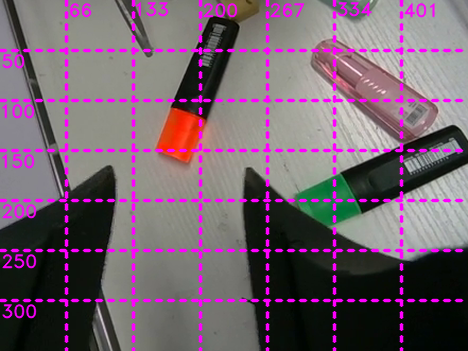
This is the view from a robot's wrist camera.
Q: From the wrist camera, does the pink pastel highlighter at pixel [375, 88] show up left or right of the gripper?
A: Compared with the jaws, the pink pastel highlighter at pixel [375, 88] is off to the right.
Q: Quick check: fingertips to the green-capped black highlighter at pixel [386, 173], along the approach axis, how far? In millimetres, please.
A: Along the tool axis, the green-capped black highlighter at pixel [386, 173] sits beyond the tool tip by 55 millimeters.
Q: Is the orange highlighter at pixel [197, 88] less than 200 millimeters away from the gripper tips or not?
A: Yep.
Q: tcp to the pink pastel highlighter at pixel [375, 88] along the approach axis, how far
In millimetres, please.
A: The forward distance from the fingertips along the gripper's pointing direction to the pink pastel highlighter at pixel [375, 88] is 101 millimeters.
